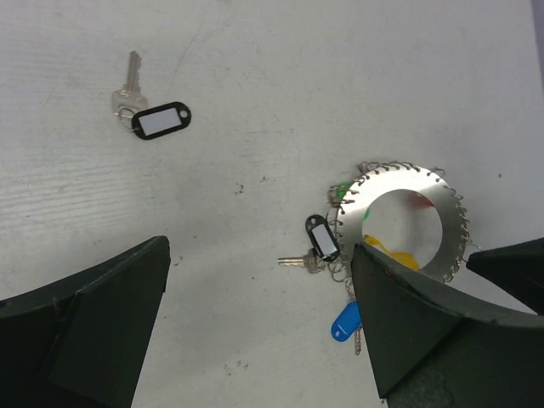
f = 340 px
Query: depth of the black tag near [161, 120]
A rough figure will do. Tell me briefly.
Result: The estimated depth of the black tag near [161, 120] from the camera is 260 mm.
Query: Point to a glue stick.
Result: There isn't a glue stick in this view.
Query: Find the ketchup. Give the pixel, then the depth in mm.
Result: I can't spot any ketchup.
